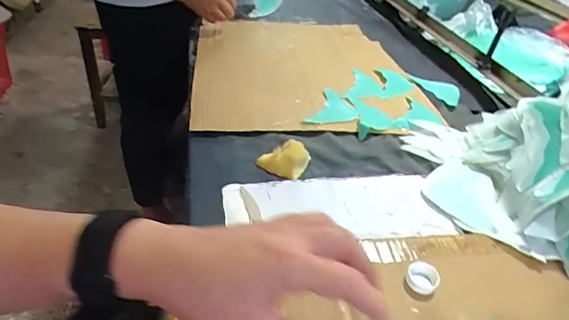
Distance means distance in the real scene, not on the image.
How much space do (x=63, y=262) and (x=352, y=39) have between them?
2.928ft

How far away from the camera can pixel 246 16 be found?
1.12 meters

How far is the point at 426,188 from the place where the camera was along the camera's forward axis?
58.4 centimetres

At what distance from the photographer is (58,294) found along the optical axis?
10.04 inches

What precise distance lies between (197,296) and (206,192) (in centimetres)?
31.9

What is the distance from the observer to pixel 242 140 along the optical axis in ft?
2.11

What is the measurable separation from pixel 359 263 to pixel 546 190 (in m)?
0.34

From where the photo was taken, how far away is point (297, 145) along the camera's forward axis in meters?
0.58

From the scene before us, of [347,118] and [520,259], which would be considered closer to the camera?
[520,259]

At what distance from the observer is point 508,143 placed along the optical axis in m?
0.57

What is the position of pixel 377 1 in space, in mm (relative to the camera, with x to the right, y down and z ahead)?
(298, -511, 1321)

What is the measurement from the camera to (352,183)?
57.8 cm

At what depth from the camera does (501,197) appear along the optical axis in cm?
53.5

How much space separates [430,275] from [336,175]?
206mm

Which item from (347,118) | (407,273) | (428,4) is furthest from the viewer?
(428,4)

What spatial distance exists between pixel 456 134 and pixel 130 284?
0.58m

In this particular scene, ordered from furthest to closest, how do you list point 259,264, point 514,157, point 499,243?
1. point 514,157
2. point 499,243
3. point 259,264

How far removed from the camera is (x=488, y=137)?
2.029ft

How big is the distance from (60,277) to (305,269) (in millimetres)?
151

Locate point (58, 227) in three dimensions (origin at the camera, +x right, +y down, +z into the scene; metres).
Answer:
(-0.145, 0.043, 0.263)

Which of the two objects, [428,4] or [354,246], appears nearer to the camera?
[354,246]

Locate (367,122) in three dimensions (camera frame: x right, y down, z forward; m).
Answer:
(0.138, -0.062, 0.684)
